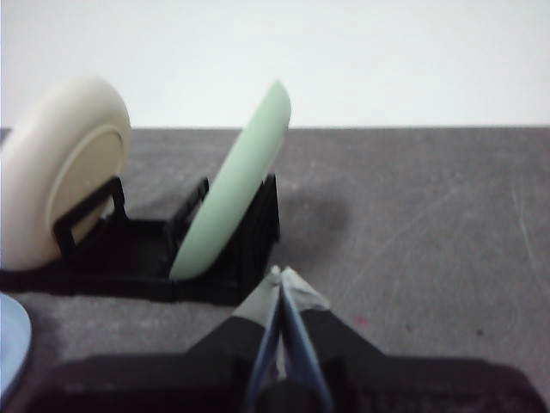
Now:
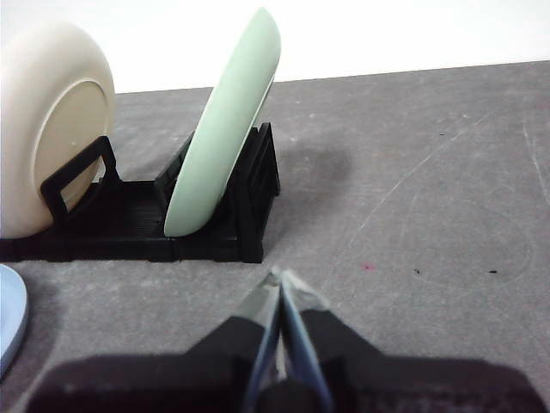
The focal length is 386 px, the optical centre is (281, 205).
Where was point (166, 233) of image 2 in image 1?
[171, 276]
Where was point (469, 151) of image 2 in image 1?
[461, 210]
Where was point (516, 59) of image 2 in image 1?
[508, 123]
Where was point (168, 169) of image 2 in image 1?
[176, 214]
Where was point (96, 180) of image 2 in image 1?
[103, 216]
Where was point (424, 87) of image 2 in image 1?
[420, 144]
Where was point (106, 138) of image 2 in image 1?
[117, 178]
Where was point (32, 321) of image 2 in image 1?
[32, 355]
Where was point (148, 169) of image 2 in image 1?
[153, 207]
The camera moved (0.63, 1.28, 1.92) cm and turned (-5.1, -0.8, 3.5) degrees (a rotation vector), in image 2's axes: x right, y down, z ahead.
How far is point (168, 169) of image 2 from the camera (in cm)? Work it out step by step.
Same point in image 1: (176, 214)
Lens distortion: small
Without the rotation = (176, 214) rotated by (5.1, 0.8, -3.5) degrees = (181, 186)
Shift in y = 186 - 169 = 17 px
Pixels from centre = 186 - 205 = -19 px
Depth = (focal length * move down - pixels from centre * move ahead) / shift = (386 * 1.28 - (-19) * 1.92) / 17 = (494.08 - (-36.48)) / 17 = 530.56 / 17 = 31.2 cm
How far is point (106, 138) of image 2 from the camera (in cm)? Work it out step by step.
Same point in image 1: (117, 178)
Lens distortion: small
Without the rotation = (117, 178) rotated by (5.1, 0.8, -3.5) degrees = (119, 153)
Shift in y = 153 - 138 = 15 px
Pixels from centre = 153 - 205 = -52 px
Depth = (focal length * move down - pixels from centre * move ahead) / shift = (386 * 1.28 - (-52) * 1.92) / 15 = (494.08 - (-99.84)) / 15 = 593.92 / 15 = 39.6 cm
